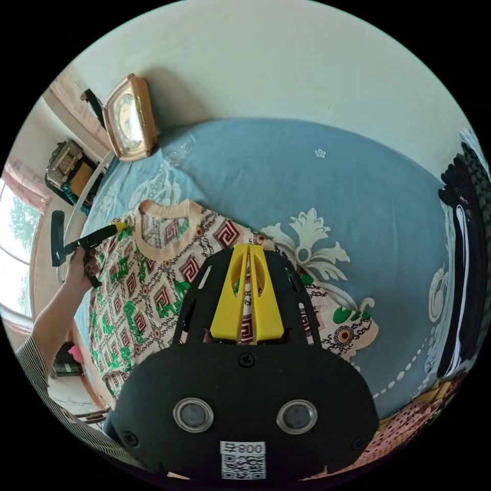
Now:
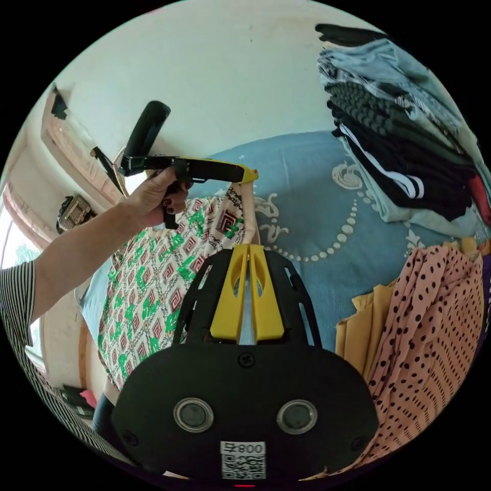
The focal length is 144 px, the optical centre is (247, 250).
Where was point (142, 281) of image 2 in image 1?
[140, 327]
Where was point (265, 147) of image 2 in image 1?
[358, 155]
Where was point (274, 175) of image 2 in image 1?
[376, 242]
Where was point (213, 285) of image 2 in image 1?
on the gripper
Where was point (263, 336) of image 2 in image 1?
on the gripper
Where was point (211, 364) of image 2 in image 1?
on the gripper
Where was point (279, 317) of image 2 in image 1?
on the gripper
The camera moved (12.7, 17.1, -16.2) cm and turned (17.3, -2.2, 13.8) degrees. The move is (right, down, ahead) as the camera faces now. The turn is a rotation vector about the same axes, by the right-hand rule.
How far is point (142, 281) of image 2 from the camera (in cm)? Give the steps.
In image 1: (140, 327)
Lens distortion: too large to triangulate
Depth by eye ≈ 32.0 cm
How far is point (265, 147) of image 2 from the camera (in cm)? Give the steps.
In image 1: (358, 155)
Lens distortion: too large to triangulate
Depth by eye ≈ 40.5 cm
